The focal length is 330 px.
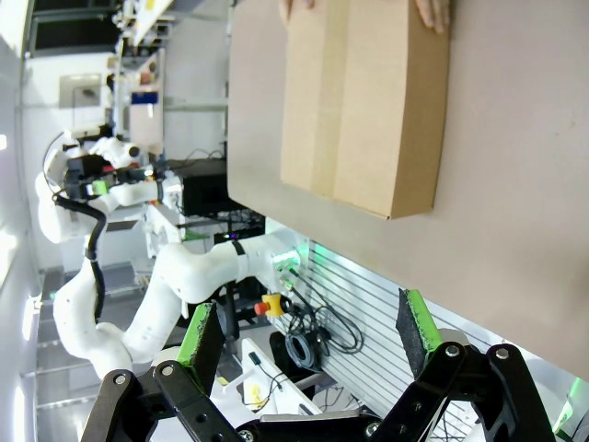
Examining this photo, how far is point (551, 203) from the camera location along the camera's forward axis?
315 mm

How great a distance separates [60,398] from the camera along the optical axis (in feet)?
9.368

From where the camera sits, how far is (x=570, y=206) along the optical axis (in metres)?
0.295

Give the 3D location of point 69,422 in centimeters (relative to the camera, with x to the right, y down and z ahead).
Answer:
(-247.0, 212.5, 262.6)

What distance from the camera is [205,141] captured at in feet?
11.342

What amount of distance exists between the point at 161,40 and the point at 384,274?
546.0 cm

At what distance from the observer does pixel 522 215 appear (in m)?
0.351

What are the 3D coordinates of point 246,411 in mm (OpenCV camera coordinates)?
(-165, 616, 1010)

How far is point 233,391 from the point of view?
108.6 centimetres

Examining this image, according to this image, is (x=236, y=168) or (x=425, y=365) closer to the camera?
(x=425, y=365)

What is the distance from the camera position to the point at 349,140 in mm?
442

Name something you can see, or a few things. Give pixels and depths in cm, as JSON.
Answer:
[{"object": "box", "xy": [363, 102], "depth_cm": 40.7}]

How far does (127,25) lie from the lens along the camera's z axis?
4031 millimetres

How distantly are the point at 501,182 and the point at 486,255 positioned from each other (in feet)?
0.327

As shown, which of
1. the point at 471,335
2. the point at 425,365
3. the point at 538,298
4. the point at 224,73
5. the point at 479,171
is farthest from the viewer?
the point at 224,73

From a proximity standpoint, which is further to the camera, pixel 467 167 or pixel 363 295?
pixel 363 295

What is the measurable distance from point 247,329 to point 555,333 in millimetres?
2647

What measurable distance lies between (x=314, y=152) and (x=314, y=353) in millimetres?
671
